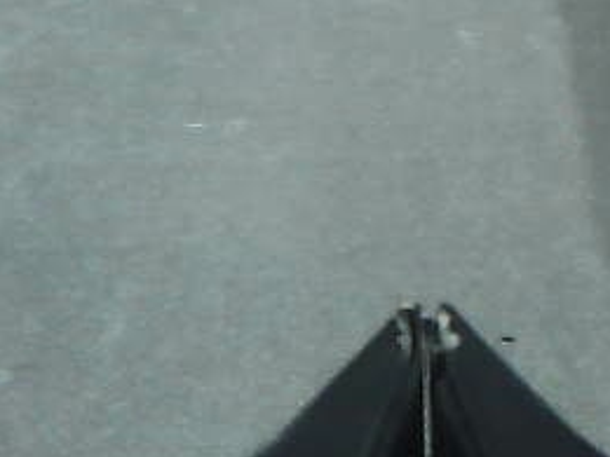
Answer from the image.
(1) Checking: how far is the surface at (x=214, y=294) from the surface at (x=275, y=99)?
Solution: 11.3 cm
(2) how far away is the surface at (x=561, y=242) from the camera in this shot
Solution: 33.3 cm
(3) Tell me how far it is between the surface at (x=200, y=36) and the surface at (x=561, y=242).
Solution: 20.2 cm
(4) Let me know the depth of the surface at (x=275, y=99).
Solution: 41.7 cm
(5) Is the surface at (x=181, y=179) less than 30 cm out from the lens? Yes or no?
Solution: No
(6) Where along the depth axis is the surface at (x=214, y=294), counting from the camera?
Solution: 32.8 cm
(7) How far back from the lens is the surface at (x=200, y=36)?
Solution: 46.4 cm
